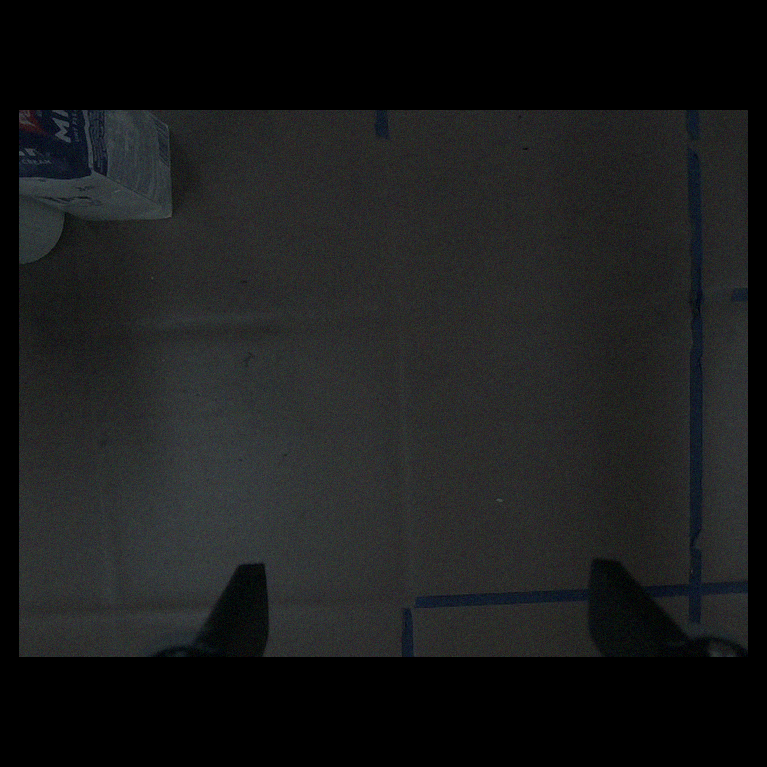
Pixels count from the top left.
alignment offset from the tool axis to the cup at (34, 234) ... left by 0.274 metres, then up by 0.142 metres
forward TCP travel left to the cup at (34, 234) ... 0.248 metres
